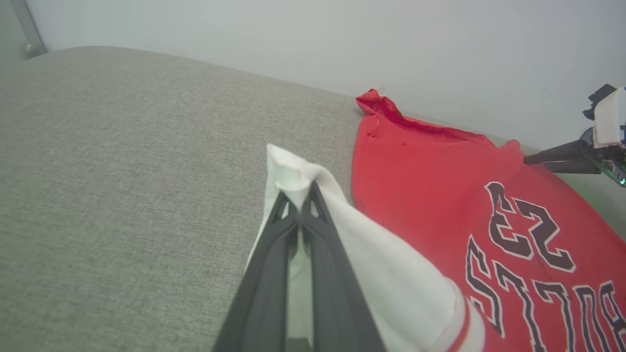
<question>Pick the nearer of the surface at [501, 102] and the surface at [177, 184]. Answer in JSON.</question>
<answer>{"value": "surface at [177, 184]"}</answer>
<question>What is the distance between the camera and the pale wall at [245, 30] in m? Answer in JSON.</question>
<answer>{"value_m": 0.498}</answer>
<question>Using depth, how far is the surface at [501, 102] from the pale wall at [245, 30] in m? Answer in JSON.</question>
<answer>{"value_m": 0.620}</answer>
